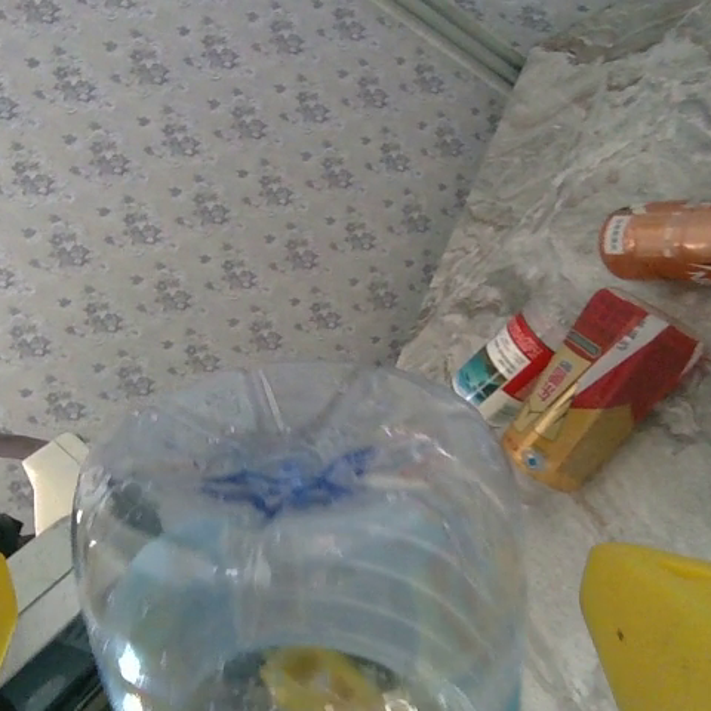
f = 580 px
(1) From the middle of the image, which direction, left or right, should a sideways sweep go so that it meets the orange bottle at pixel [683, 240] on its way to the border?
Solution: right
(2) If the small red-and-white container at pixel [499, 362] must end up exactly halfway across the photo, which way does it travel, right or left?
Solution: left
